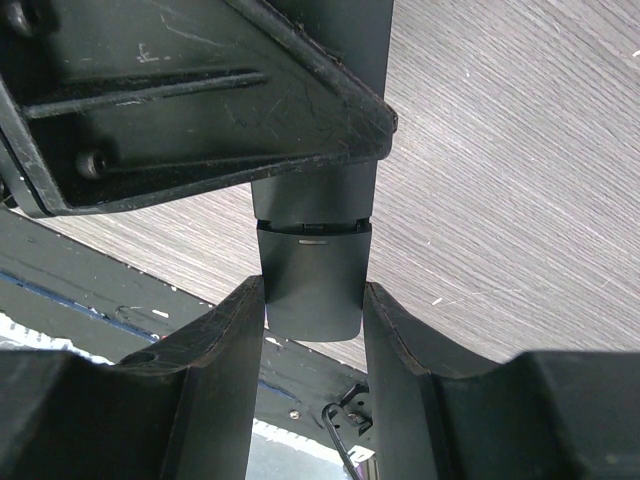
Does the gap between the lens and the surface at (316,204) exceed 2 in?
A. No B. Yes
B
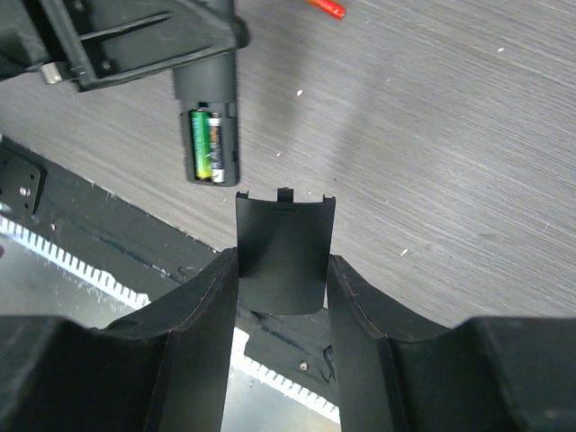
Does the gap between the lens and the surface at (72,213) exceed 30 in?
A. No B. Yes
A
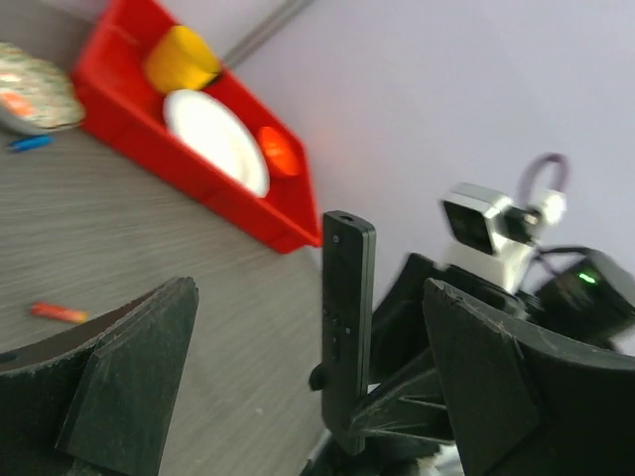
Does the gap between the lens and the surface at (417,115) exceed 63 in?
A. No B. Yes
A
